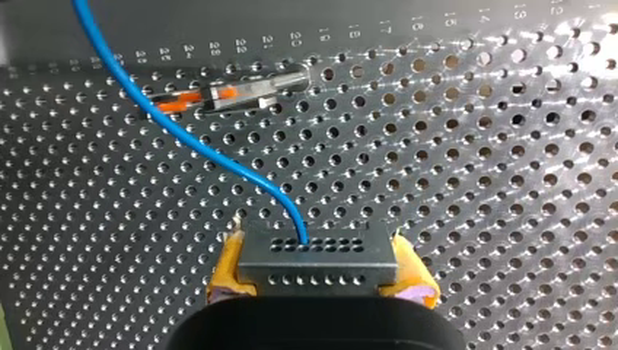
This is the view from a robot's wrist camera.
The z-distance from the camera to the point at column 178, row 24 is 314 millimetres.
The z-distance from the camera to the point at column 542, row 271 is 306 millimetres.
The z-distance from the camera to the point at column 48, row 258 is 410 millimetres.
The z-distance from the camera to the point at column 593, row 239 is 292 millimetres.
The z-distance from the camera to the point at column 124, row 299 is 401 millimetres.
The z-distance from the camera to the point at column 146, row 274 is 387 millimetres.
